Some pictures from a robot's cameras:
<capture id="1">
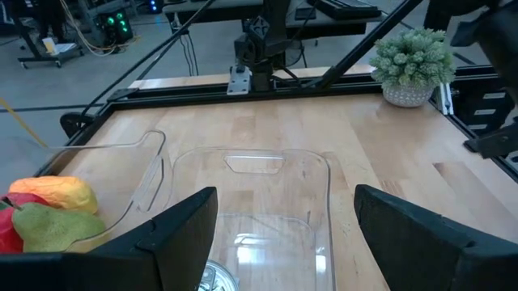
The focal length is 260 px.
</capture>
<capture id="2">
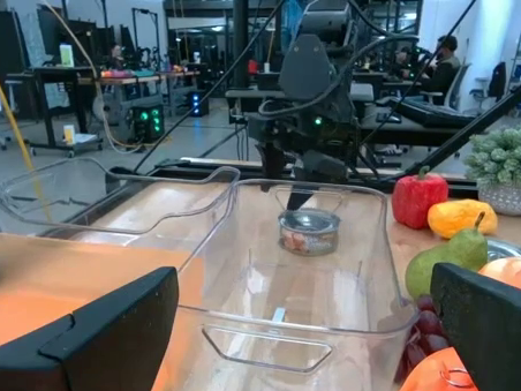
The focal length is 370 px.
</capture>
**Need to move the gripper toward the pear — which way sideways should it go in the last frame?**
right

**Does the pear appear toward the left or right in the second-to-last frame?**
left

